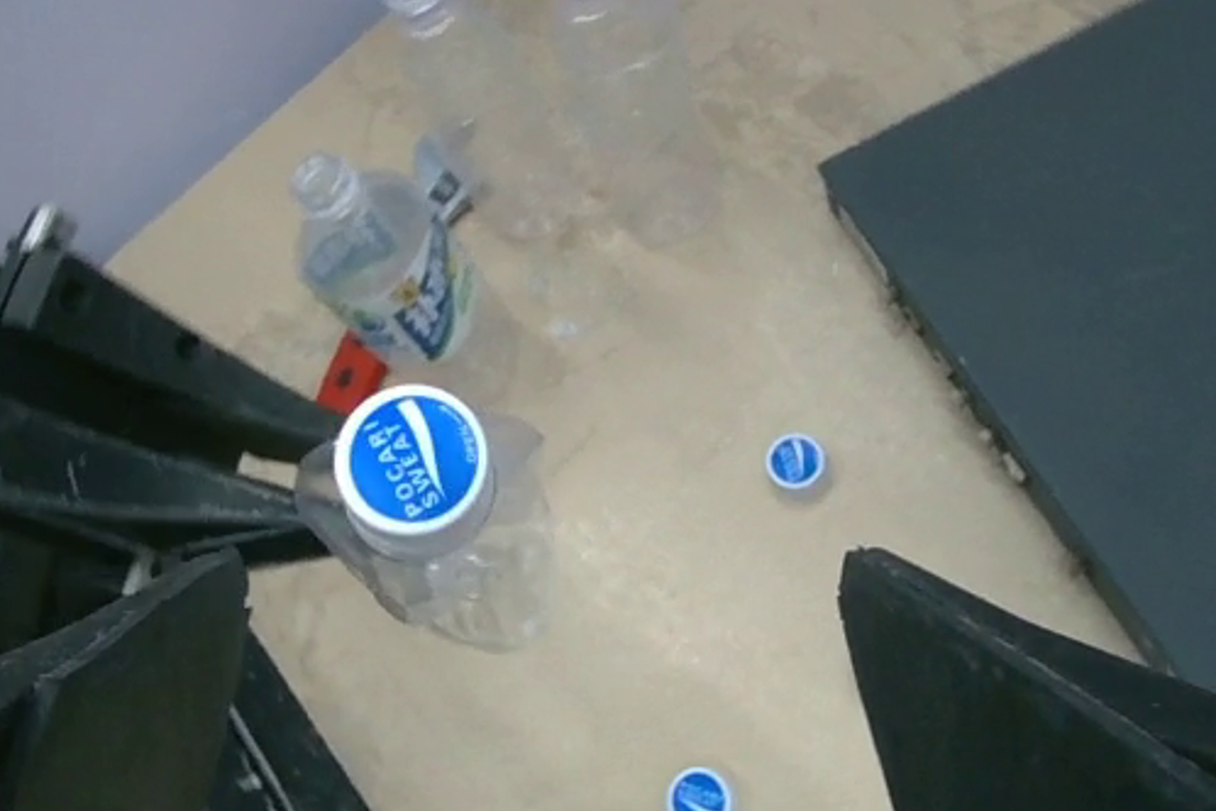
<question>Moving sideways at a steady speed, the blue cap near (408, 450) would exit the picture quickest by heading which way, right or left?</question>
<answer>left</answer>
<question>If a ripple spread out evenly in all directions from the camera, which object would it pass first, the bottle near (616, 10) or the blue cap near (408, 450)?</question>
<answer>the blue cap</answer>
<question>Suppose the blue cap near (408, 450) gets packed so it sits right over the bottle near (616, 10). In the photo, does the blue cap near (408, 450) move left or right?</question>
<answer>right</answer>
